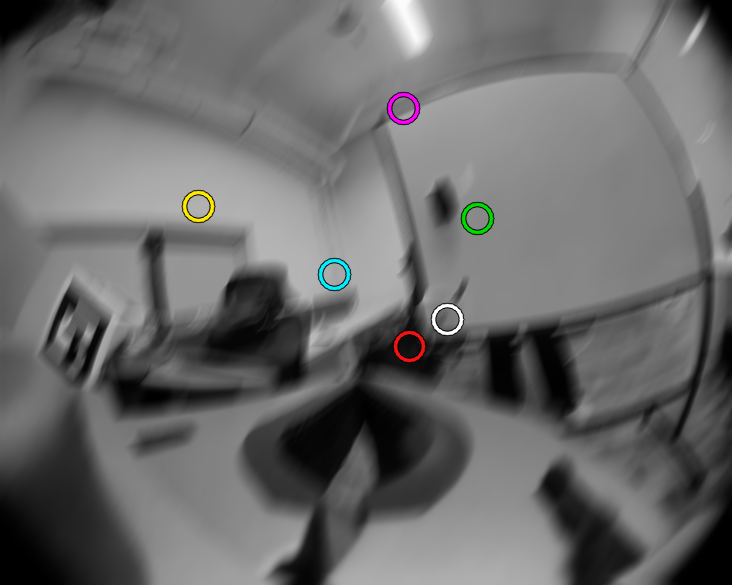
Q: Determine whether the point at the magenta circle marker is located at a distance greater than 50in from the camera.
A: no
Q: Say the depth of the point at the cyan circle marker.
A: Looks like 98.5in.
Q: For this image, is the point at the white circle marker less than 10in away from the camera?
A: no
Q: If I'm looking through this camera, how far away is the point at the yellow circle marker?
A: Looks like 44.3in.
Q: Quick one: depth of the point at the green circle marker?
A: The depth is 20.0in.
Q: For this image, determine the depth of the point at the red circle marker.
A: I'd estimate 54.1in.
